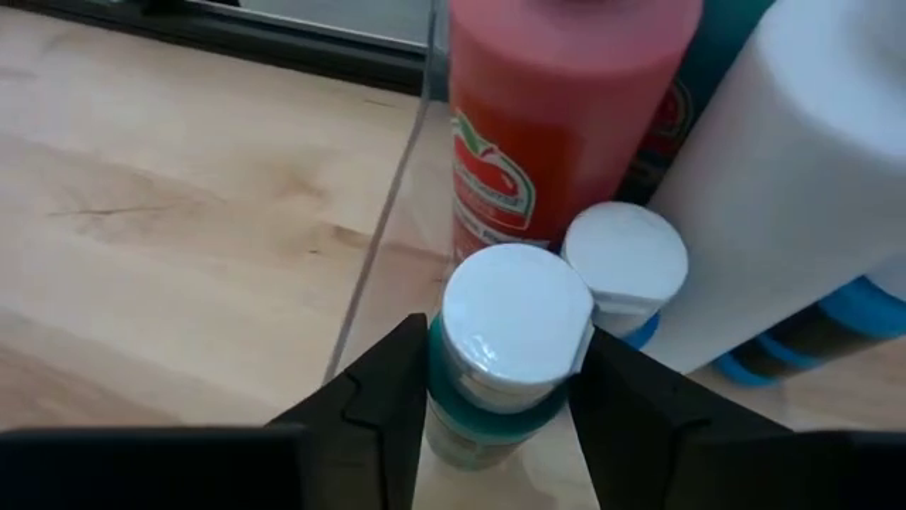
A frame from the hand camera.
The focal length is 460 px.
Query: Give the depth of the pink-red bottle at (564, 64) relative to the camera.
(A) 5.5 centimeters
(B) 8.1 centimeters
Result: B
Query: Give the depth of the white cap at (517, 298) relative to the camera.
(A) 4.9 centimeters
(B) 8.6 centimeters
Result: B
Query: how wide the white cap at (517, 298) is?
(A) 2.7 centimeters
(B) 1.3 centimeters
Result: A
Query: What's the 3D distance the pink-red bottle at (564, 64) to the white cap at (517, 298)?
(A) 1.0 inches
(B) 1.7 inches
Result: B
